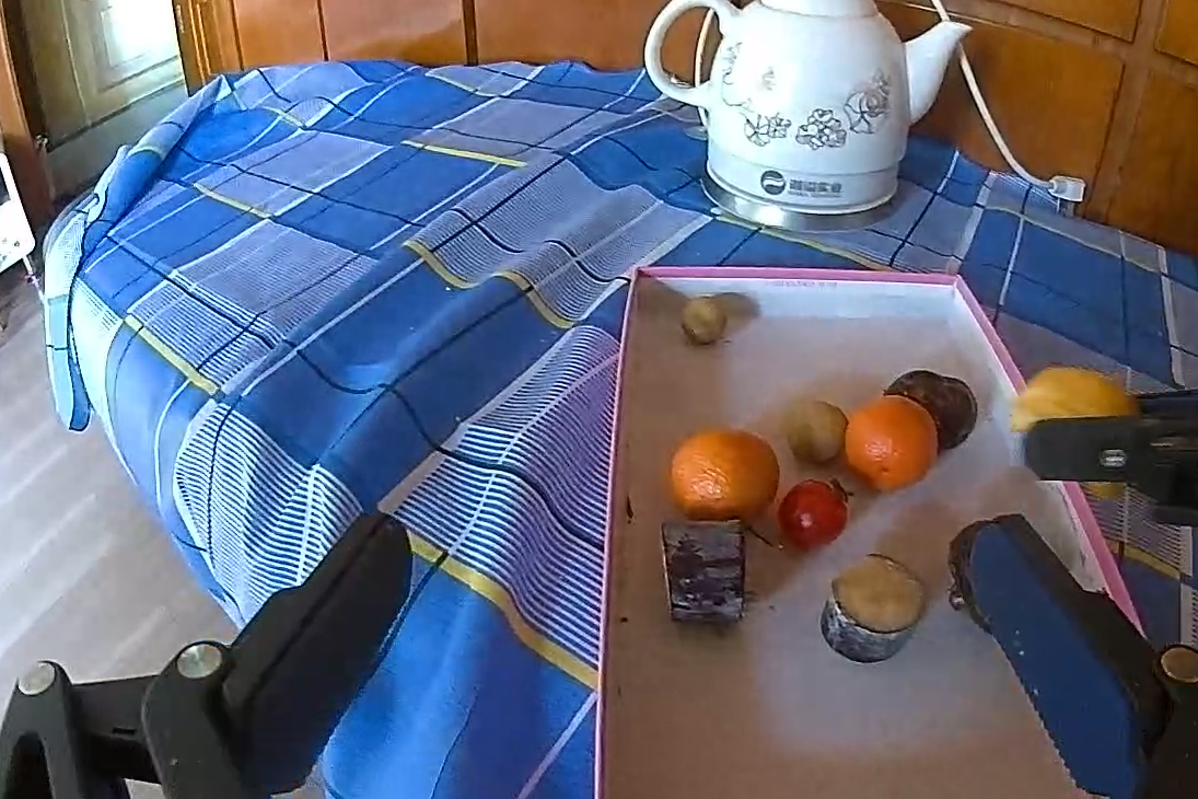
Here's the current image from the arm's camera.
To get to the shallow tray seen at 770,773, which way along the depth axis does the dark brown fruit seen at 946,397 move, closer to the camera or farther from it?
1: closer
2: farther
1

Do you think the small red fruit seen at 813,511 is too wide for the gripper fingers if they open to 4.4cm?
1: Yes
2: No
2

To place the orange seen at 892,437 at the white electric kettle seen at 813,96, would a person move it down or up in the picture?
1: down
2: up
2

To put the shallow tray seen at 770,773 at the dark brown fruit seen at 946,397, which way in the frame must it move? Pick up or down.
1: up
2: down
1

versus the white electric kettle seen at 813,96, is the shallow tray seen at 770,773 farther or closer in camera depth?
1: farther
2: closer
2

